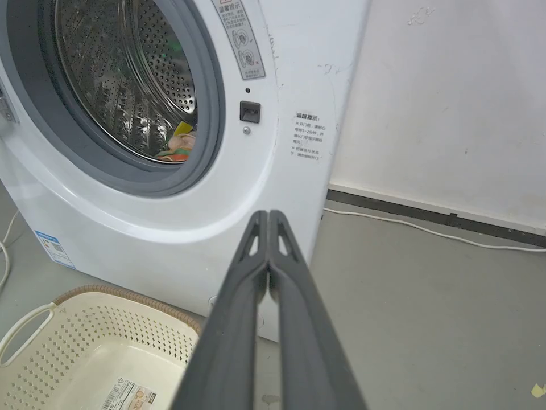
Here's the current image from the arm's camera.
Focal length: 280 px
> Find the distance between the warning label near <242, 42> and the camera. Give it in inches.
~10.3 inches
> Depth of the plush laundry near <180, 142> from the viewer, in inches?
~22.7 inches
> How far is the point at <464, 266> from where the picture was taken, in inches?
~30.2 inches
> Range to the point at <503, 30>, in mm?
~584 millimeters
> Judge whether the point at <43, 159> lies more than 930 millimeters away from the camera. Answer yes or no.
No
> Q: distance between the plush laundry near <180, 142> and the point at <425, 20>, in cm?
~60.6 centimeters
